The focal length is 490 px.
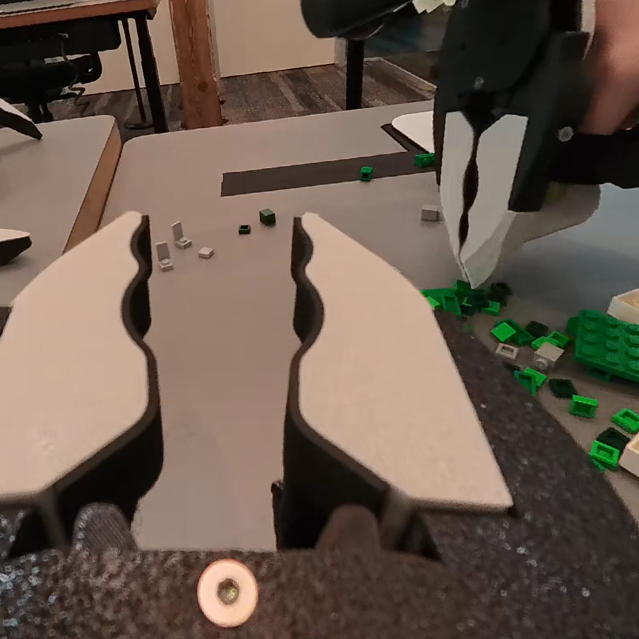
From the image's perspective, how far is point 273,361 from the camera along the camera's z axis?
0.242 metres

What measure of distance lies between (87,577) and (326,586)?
0.025 meters

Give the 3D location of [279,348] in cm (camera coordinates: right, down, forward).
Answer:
(-2.4, 1.3, 24.9)

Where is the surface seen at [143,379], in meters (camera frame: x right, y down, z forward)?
(-0.029, 0.009, 0.076)

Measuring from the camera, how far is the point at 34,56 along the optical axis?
1292mm

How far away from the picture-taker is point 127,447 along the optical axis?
0.067m

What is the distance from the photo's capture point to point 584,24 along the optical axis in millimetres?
199

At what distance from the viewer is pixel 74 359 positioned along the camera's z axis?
7.6 cm

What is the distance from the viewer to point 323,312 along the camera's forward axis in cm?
9.5

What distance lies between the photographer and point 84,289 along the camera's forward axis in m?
0.090

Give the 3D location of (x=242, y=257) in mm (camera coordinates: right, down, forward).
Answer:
(-54, -42, 313)

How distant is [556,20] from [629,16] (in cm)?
3.8

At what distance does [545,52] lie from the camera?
0.201 m

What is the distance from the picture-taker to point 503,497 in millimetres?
72
